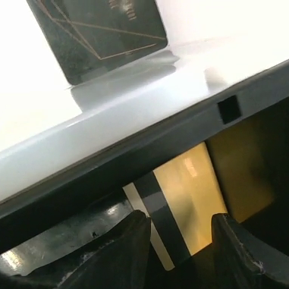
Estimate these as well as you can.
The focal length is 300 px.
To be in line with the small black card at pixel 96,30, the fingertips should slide 3.7 cm to the left.
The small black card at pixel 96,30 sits 13.2 cm from the camera.
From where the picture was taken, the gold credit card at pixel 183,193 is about 17.3 cm away.
